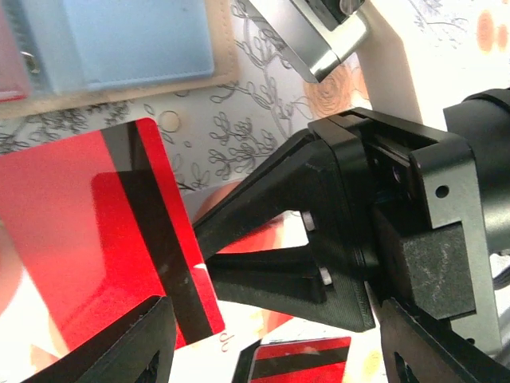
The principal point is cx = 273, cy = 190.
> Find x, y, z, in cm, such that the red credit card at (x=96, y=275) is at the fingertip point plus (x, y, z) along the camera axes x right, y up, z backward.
-5.6, 0.8, -1.0
